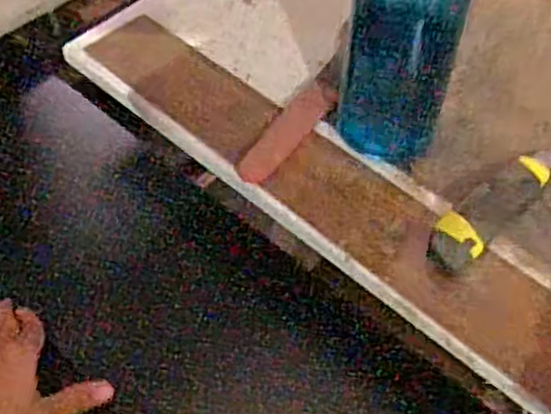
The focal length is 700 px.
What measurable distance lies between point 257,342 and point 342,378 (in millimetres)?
80

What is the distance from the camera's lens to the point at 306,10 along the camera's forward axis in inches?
29.20

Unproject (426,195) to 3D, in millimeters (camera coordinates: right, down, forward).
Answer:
(124, -10, 581)

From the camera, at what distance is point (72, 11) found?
2.901 ft

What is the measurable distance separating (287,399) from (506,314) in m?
0.197

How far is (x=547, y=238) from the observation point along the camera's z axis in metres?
0.562

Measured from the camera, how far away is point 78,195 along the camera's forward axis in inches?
26.96

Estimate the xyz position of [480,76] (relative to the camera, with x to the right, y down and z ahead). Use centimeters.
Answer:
(19.7, -12.6, 68.0)

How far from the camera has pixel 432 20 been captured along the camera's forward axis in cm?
51.8

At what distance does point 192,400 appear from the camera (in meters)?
0.597

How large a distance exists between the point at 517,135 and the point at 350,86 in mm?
175

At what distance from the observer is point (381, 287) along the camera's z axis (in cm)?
53.8

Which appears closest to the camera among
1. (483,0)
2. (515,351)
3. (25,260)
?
(515,351)

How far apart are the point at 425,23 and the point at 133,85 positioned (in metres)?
0.291

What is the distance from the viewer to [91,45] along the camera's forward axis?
0.703 metres

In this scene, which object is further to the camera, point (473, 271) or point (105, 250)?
point (105, 250)

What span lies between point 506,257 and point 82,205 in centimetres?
39.2

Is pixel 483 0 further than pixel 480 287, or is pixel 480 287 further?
pixel 483 0

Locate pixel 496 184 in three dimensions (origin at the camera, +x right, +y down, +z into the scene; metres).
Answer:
(0.183, -0.019, 0.587)

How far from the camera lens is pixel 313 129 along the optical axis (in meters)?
0.624

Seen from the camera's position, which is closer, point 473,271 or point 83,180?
point 473,271

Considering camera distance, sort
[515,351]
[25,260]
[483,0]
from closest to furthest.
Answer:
[515,351] → [25,260] → [483,0]

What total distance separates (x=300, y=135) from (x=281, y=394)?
22.4 cm
